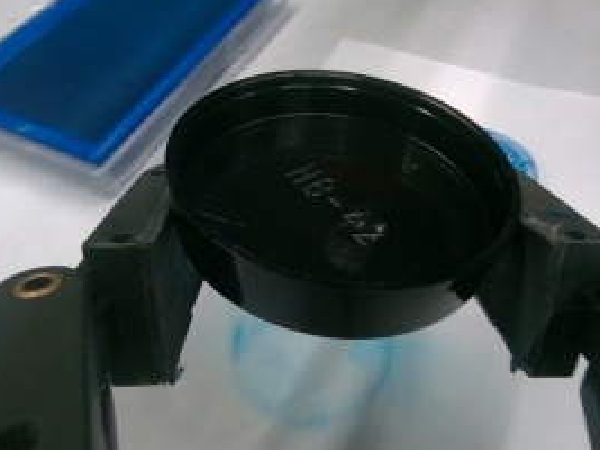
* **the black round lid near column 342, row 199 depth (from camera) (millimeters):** 81
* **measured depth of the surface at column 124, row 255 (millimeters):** 66
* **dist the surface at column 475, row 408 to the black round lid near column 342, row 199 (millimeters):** 80
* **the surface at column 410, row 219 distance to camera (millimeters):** 79
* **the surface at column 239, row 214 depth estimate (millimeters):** 79
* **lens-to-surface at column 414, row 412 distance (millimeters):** 127
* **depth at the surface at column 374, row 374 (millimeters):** 133
